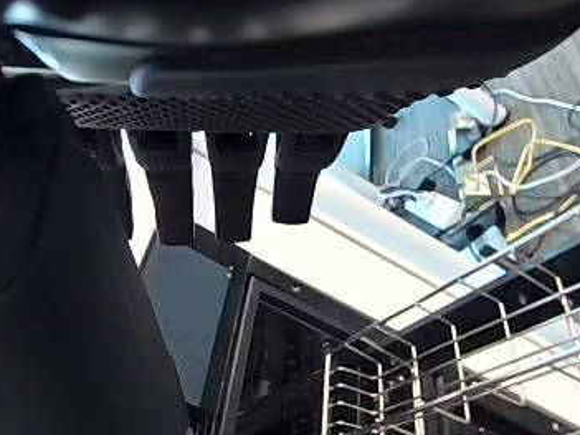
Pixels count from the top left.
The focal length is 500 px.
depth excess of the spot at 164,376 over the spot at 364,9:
0.027 m
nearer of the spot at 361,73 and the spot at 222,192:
the spot at 361,73
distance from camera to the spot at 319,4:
0.055 m
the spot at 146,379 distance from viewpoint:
0.075 m
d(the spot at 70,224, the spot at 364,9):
0.042 m
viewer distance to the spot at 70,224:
0.058 m
